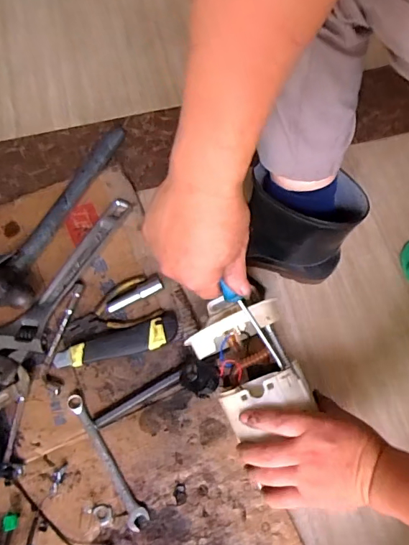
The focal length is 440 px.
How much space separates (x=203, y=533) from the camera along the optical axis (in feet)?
1.633

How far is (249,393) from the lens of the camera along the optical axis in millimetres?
454

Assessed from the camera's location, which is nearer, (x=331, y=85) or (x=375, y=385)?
(x=331, y=85)

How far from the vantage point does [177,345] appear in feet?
1.908

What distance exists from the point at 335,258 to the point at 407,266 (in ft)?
0.468

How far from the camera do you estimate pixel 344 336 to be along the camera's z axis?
1.938 feet

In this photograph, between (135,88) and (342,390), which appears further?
(135,88)

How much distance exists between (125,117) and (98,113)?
0.047m

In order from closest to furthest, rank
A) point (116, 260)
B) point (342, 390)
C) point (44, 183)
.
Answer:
1. point (342, 390)
2. point (116, 260)
3. point (44, 183)

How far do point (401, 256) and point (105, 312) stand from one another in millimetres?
439

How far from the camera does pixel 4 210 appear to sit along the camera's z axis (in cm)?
67.5

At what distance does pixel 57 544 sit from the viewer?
49.6 centimetres

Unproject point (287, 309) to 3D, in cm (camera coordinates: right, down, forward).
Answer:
(11.7, 5.2, 60.4)

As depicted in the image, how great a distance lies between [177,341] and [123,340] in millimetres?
71

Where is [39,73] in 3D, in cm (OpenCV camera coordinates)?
(-29.4, -35.4, 81.4)

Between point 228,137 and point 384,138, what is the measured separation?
1.803ft

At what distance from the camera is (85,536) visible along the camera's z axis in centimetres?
49.9

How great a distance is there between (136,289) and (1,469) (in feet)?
0.883

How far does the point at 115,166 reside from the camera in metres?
0.715

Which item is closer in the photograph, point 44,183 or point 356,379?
point 356,379

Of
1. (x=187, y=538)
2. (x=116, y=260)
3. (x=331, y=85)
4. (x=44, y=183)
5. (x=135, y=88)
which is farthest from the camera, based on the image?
(x=135, y=88)

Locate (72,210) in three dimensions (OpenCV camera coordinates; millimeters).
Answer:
(-196, -92, 670)

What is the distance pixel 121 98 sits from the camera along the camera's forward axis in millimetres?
792
